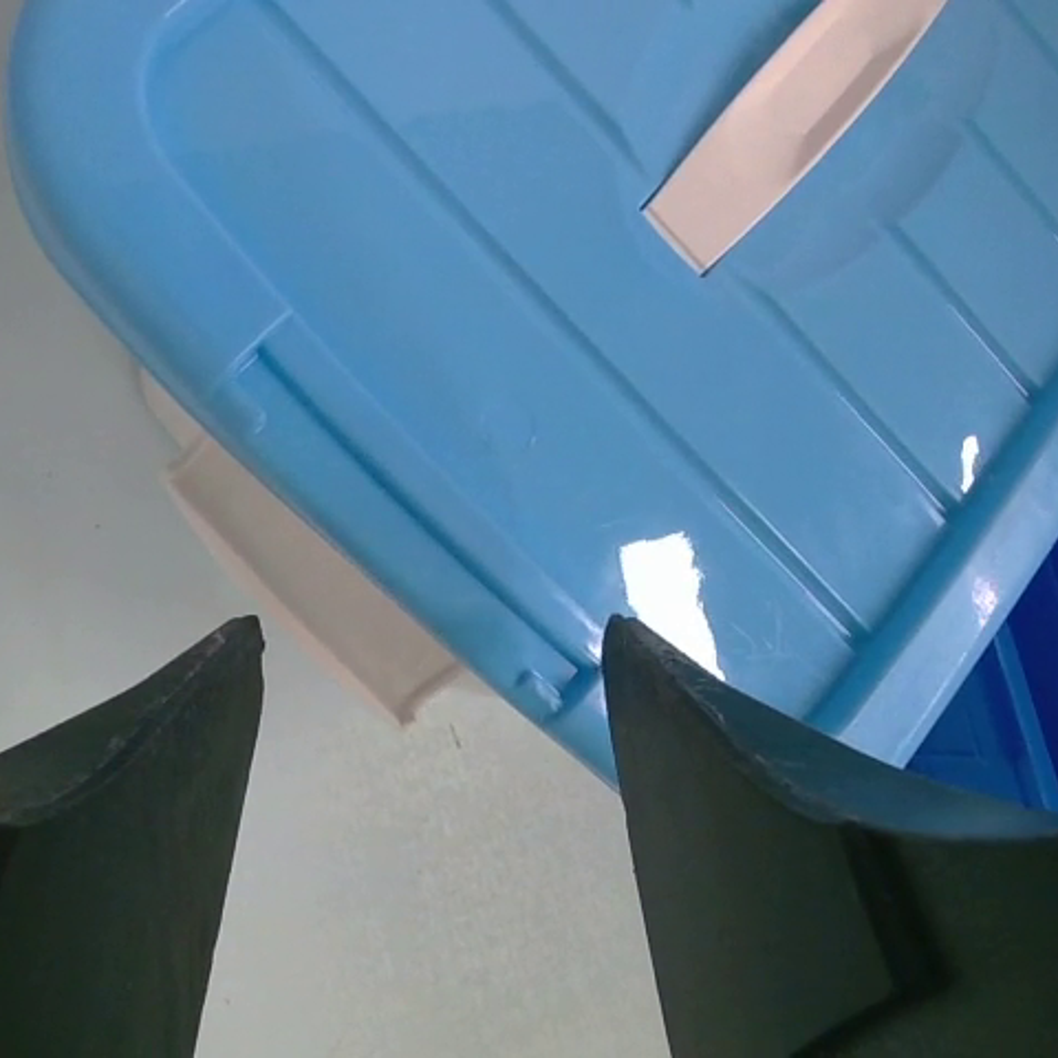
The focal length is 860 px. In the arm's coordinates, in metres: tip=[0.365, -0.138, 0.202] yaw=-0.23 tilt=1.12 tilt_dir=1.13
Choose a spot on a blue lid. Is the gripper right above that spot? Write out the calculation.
Blue lid: at (358, 225)
Spot straight below the gripper: (342, 654)
Offset right in the image ≈ -0.011 m
Offset up in the image ≈ 0.082 m
Image right, in the arm's axes = (cos(yaw), sin(yaw)) = (cos(-0.23), sin(-0.23)) = (0.974, -0.228)
Image up, in the arm's axes = (-sin(yaw), cos(yaw)) = (0.228, 0.974)
Move = offset right × image right + offset up × image up = -0.011 × (0.974, -0.228) + 0.082 × (0.228, 0.974) = (0.008, 0.082) m
Target = tip + move = (0.365, -0.138) + (0.008, 0.082) = (0.373, -0.056) m
Length of the move = √(0.008² + 0.082²) = 0.082 m
Lined up (within 0.02 m)? 0.082 ≥ 0.02, so no
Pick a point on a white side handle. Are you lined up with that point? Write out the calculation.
White side handle: at (799, 104)
Spot straight below the gripper: (342, 654)
Offset right in the image ≈ 0.095 m
Offset up in the image ≈ 0.132 m
Image right, in the arm's axes = (cos(yaw), sin(yaw)) = (cos(-0.23), sin(-0.23)) = (0.974, -0.228)
Image up, in the arm's axes = (-sin(yaw), cos(yaw)) = (0.228, 0.974)
Move = offset right × image right + offset up × image up = 0.095 × (0.974, -0.228) + 0.132 × (0.228, 0.974) = (0.123, 0.107) m
Target = tip + move = (0.365, -0.138) + (0.123, 0.107) = (0.488, -0.031) m
Length of the move = √(0.123² + 0.107²) = 0.163 m
Lined up (within 0.02 m)? 0.163 ≥ 0.02, so no
